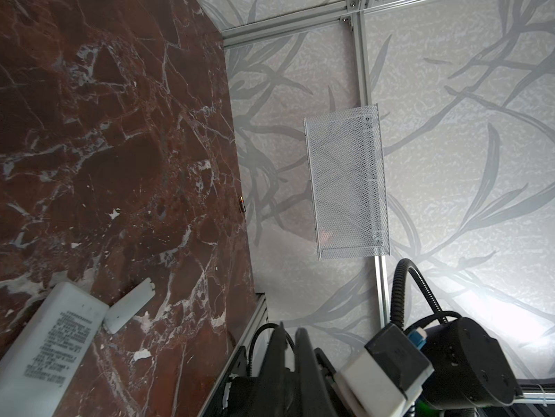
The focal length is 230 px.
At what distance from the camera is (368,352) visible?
0.444 feet

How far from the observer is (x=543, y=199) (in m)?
0.580

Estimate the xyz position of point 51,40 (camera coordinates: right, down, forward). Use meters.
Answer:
(-0.206, -0.144, 0.226)

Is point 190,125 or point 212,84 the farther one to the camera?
point 212,84

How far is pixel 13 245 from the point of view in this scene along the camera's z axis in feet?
0.614

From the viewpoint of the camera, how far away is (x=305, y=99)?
2.223 feet

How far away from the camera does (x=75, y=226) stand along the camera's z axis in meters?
0.231

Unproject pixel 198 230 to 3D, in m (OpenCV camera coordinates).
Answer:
(-0.140, 0.038, 0.432)

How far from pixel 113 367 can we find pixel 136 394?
48 millimetres

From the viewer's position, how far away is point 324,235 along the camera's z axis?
594 mm

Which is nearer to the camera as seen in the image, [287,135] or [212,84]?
[212,84]

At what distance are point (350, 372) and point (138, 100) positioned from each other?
0.368 meters

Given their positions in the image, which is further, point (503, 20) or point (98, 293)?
point (503, 20)

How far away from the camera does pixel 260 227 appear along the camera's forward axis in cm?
74.7

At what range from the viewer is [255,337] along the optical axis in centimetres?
57.9

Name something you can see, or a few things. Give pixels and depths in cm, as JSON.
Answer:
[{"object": "loose battery", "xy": [241, 203], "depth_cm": 64.1}]

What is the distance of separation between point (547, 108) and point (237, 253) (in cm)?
86.3

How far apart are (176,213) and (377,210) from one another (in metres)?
0.456
